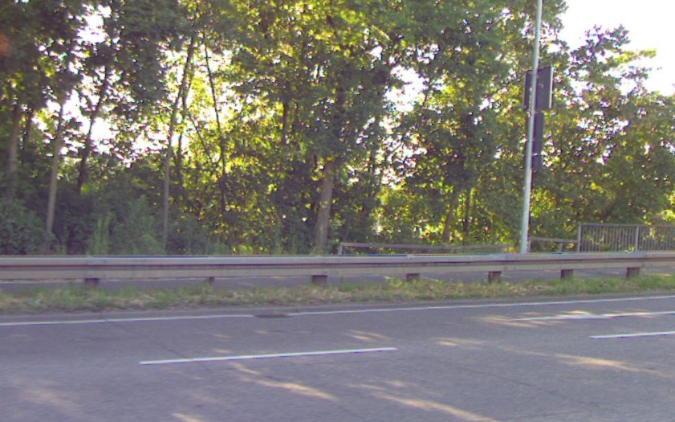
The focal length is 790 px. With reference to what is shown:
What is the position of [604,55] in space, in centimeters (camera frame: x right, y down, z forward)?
(699, -396, 2243)

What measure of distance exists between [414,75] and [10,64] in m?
10.7

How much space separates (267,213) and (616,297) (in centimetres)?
766

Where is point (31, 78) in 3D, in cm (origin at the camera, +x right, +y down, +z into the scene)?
(-519, -217, 1283)

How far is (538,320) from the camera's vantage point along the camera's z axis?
11.8 metres

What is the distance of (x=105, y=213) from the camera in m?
14.9

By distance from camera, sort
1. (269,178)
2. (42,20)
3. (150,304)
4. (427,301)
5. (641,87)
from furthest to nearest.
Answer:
(641,87)
(269,178)
(427,301)
(42,20)
(150,304)

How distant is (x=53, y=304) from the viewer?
1060cm

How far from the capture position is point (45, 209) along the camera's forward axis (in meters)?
14.8

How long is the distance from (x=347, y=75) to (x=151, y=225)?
5.15 m

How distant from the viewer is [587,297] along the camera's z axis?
15.4 m

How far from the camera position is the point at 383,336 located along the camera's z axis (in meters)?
9.97

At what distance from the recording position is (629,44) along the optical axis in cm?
2542

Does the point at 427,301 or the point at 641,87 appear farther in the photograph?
the point at 641,87

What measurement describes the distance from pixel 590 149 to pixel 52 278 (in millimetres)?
16168

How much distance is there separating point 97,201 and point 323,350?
30.0ft

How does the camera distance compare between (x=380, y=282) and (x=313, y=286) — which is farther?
(x=380, y=282)

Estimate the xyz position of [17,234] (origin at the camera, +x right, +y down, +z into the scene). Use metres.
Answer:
(-5.97, 0.42, 14.09)

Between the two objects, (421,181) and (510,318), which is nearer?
(510,318)

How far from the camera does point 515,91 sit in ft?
71.7

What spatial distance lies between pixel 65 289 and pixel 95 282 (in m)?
0.63

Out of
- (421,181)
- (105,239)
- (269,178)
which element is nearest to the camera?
(105,239)

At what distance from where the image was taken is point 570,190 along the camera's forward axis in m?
23.3
